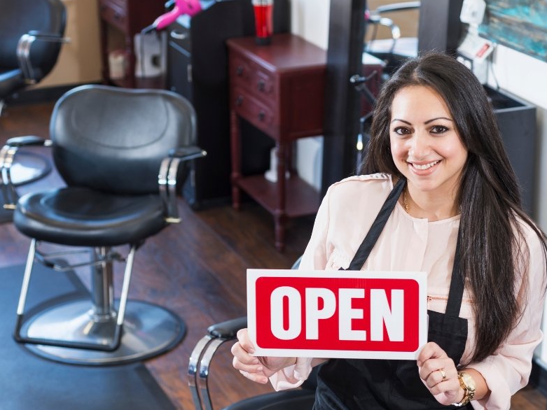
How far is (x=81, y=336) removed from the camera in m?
3.99

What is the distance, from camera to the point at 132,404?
142 inches

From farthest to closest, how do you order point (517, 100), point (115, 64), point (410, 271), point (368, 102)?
point (115, 64) > point (368, 102) > point (517, 100) > point (410, 271)

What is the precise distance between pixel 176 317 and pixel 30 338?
1.91 feet

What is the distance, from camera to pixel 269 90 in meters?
4.58

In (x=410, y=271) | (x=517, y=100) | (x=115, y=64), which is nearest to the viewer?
(x=410, y=271)

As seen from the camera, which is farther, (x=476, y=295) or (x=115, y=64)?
(x=115, y=64)

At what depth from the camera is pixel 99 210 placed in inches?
151

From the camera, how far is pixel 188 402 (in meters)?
3.62

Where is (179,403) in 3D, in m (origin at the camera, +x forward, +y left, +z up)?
(3.62, 0.33, -0.70)

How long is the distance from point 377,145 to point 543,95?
1.54m

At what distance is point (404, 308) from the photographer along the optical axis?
5.97 feet

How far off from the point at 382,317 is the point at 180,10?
3.46 meters

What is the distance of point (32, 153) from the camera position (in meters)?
5.96

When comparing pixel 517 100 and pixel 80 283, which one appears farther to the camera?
pixel 80 283

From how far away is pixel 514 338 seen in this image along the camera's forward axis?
1.98 m

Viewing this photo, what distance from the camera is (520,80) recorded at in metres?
3.53

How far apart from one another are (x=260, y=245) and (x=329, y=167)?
0.52 m

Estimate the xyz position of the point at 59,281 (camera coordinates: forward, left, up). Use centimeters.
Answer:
(449, 93, -34)

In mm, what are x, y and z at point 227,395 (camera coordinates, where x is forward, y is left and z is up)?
(3661, 164, -678)

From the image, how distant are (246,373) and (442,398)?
391 millimetres

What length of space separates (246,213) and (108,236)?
162 cm

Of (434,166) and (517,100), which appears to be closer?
(434,166)
